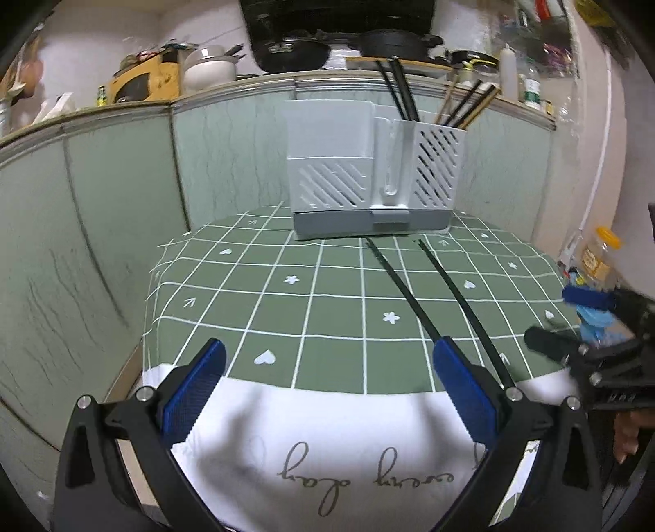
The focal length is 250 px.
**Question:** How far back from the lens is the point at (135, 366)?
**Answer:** 57.3 cm.

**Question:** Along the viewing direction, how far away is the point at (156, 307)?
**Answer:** 22.6 cm.

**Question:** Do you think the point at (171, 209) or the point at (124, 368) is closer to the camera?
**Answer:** The point at (124, 368).

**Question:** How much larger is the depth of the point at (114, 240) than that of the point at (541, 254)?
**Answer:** 20.7 cm.

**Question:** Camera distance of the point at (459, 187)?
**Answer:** 68.2 cm.

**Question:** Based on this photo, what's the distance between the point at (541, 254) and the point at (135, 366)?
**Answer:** 103.4 cm.

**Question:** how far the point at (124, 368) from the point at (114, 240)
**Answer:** 37.4 cm.

